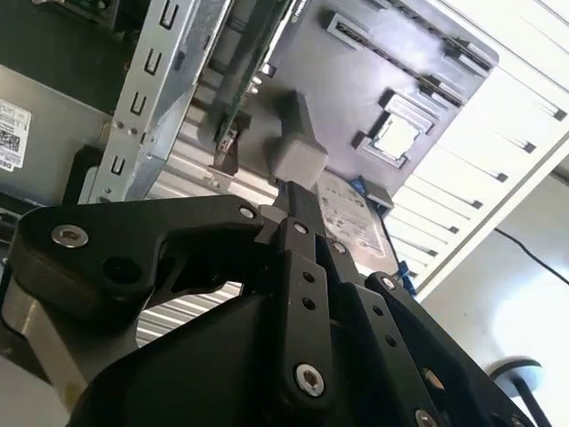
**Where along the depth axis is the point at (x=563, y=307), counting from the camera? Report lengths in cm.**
125.2 centimetres

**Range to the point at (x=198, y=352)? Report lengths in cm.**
6.5 centimetres

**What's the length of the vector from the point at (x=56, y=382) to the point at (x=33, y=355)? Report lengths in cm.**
1.1 centimetres

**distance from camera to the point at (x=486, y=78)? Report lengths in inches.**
13.3 inches

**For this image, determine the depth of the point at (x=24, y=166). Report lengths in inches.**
8.2 inches

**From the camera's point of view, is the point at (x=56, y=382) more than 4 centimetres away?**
yep

